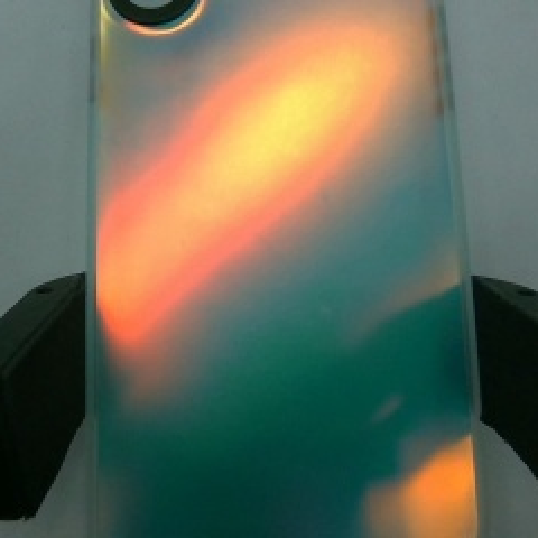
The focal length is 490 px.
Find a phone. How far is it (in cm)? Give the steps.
Pixel: (281, 379)
Endpoints: (93, 269), (465, 269)
Size in pixels = 465 − 93 = 372 px
Actual size ≈ 6.8 cm
Distance from the camera = focal length × actual size / size in pixels = 490 × 6.8 / 372 = 9.0 cm
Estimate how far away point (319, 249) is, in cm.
8.8
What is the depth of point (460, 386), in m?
0.09
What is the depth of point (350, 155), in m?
0.09
